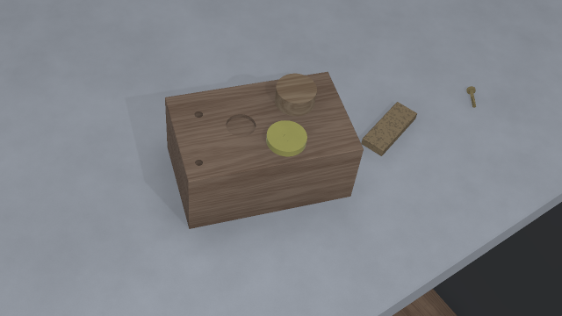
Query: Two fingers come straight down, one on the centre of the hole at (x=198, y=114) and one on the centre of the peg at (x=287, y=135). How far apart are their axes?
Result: 83mm
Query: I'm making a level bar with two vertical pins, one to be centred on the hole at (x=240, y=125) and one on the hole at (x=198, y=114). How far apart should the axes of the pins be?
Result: 40mm
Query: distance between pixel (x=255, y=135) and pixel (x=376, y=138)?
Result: 151mm
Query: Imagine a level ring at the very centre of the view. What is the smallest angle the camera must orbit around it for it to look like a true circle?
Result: 38 deg
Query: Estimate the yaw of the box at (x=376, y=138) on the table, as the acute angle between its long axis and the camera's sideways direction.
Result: 53 deg
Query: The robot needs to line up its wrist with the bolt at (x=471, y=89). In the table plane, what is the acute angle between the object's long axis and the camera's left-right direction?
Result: 89 deg
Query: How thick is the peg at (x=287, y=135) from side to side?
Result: 36mm
